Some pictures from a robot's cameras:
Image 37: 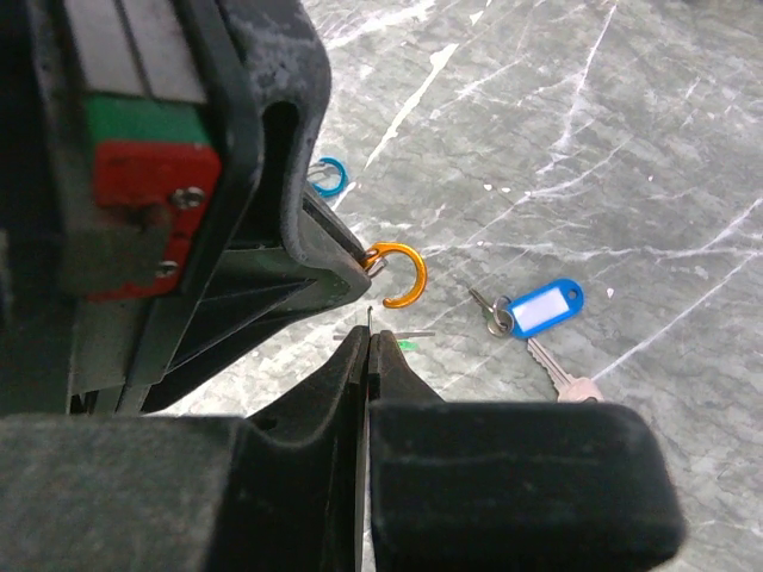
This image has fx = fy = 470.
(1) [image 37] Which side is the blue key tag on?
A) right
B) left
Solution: A)
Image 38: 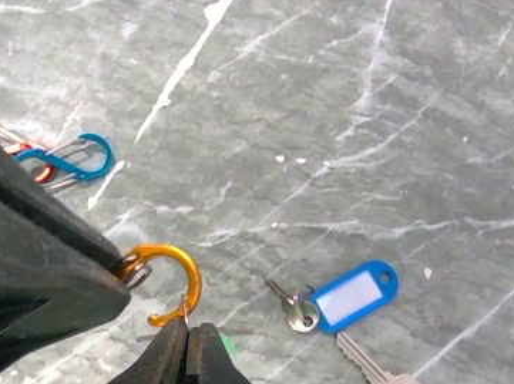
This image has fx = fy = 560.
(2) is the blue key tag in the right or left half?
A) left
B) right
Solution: B)
